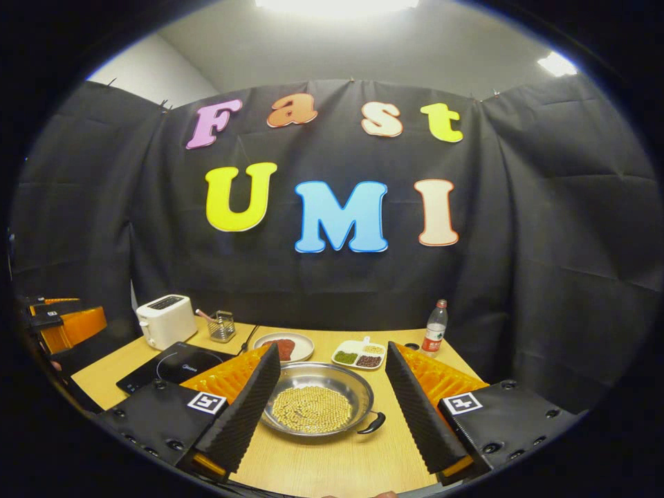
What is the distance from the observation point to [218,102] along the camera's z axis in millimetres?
757

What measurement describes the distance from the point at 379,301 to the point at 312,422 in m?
0.581

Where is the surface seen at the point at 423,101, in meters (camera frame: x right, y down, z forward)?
(0.419, -0.785, 0.747)

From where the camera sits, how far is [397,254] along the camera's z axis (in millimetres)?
816

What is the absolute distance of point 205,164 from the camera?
79.5 cm

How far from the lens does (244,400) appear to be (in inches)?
2.75

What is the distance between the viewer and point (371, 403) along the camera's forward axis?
33.8 centimetres

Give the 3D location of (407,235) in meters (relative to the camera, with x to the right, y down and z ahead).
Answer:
(0.288, -0.059, 0.807)

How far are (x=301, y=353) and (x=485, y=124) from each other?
1.359m

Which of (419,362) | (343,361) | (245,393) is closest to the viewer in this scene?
(245,393)

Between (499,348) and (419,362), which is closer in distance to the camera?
(419,362)

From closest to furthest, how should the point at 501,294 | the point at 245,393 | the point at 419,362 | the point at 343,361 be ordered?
the point at 245,393, the point at 419,362, the point at 343,361, the point at 501,294

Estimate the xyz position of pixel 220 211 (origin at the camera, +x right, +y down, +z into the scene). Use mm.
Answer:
(-456, -177, 812)

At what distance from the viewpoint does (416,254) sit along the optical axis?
0.811 metres

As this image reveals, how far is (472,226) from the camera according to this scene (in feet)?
2.539

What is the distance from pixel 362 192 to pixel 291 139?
380mm

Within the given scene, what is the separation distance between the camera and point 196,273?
0.849m

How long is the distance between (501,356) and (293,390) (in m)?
0.928

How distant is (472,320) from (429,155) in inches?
32.30

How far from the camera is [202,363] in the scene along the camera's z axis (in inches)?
17.79

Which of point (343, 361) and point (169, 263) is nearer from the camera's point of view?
point (343, 361)

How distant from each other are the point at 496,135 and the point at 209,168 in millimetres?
1323

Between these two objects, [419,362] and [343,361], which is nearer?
[419,362]
